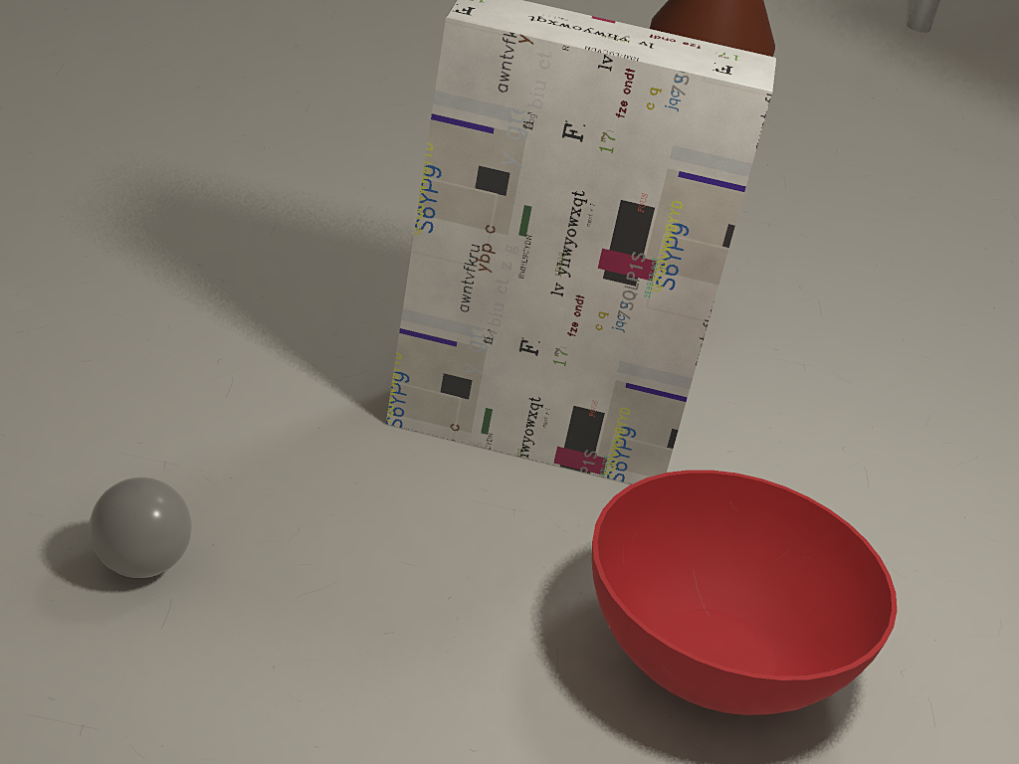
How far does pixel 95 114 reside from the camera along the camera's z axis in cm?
135.4

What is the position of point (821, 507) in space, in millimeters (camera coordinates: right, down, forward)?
(186, 75, 949)

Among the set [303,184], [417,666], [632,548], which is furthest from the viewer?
[303,184]

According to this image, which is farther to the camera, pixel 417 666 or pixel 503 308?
pixel 503 308

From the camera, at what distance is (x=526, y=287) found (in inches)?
38.80

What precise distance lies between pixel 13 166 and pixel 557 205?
52.8 cm

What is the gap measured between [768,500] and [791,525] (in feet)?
0.066

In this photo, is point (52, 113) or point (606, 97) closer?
point (606, 97)

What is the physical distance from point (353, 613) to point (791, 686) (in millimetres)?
252

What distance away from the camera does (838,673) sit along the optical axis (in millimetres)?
833

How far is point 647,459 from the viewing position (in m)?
1.039

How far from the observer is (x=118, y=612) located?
0.881m

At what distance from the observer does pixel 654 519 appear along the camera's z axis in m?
0.957

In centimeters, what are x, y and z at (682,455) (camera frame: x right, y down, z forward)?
(11.8, 5.0, 108.9)

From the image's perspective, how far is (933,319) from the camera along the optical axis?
4.266ft

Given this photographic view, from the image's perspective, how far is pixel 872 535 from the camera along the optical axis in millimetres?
1050

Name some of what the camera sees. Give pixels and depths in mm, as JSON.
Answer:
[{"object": "box", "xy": [571, 234], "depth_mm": 959}, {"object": "bowl", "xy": [739, 591], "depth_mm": 966}]
